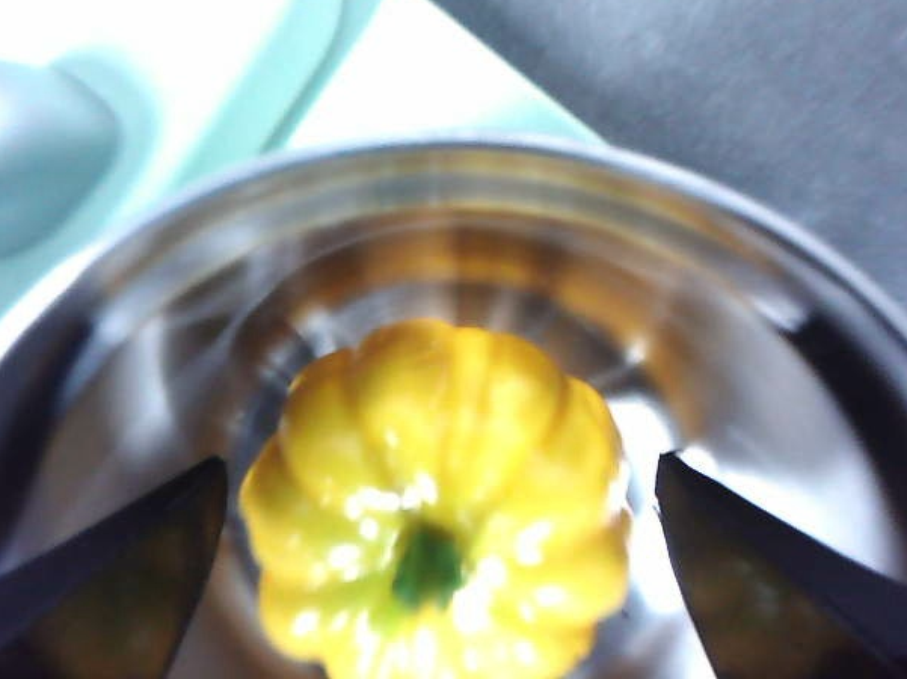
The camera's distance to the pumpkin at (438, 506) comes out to 113 mm.
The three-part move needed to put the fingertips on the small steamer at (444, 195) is 1 mm to the left, 55 mm up and 15 mm back.
